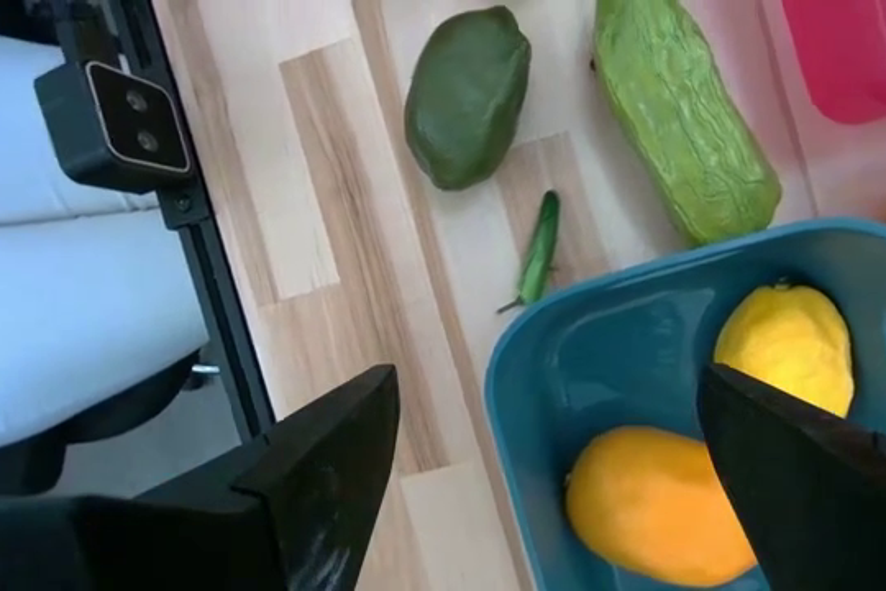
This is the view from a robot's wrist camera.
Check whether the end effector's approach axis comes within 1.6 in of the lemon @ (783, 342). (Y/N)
N
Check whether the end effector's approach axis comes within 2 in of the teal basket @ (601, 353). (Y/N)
N
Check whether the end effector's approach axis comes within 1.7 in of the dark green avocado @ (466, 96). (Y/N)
N
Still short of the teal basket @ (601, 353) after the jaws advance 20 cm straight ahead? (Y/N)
N
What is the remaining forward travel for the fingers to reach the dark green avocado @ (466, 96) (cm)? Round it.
12 cm
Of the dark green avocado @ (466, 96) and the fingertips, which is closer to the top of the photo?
the dark green avocado @ (466, 96)
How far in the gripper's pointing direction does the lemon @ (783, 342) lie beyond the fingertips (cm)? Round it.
8 cm
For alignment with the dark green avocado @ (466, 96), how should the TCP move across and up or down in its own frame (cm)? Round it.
2 cm to the left; 6 cm up
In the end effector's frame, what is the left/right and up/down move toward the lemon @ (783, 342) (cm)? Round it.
9 cm to the right; 3 cm down
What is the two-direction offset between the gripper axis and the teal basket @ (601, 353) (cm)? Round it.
3 cm to the right; 5 cm down
